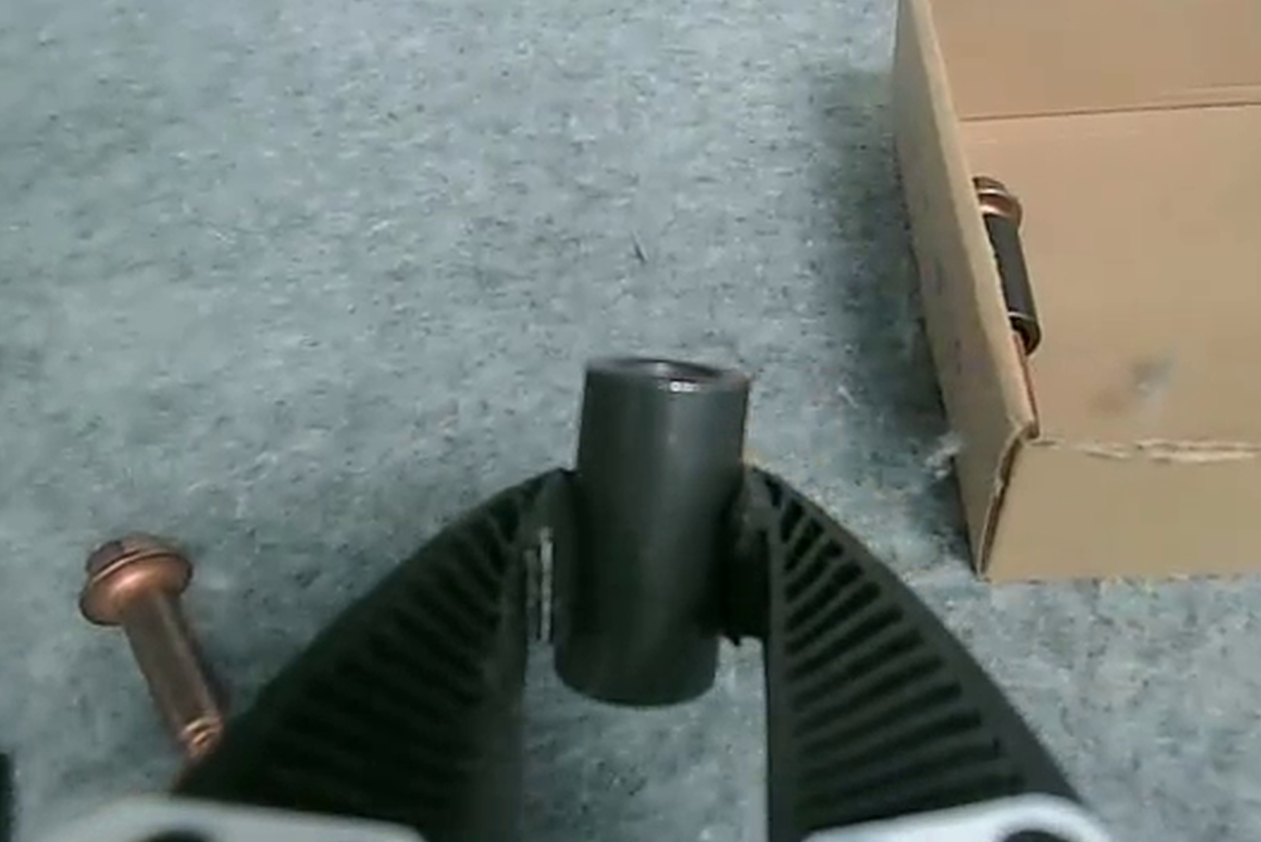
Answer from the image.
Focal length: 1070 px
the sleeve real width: 18 mm
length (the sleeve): 37 mm
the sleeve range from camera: 114 mm
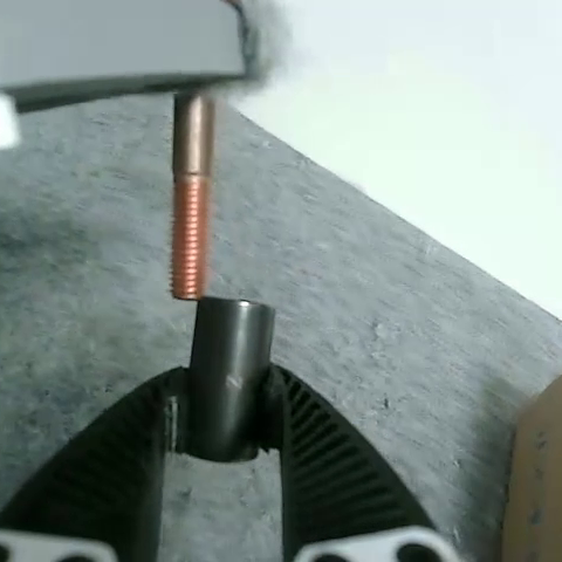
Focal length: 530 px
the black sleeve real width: 18 mm
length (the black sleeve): 37 mm
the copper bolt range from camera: 127 mm
